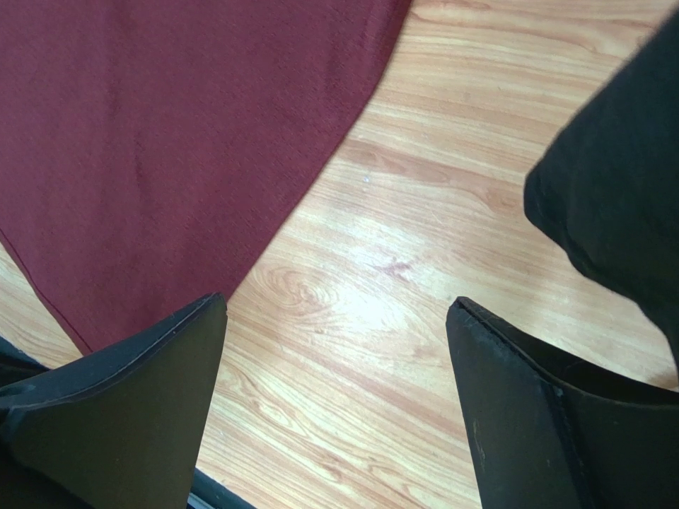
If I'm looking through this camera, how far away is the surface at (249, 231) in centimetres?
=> 32.7
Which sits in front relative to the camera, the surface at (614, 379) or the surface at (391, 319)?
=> surface at (614, 379)
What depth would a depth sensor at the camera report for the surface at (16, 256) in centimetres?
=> 43.3
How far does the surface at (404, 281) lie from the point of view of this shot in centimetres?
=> 28.4
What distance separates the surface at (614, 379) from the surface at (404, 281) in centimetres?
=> 20.5
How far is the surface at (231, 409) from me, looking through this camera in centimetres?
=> 34.0
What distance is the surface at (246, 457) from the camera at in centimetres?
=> 33.6
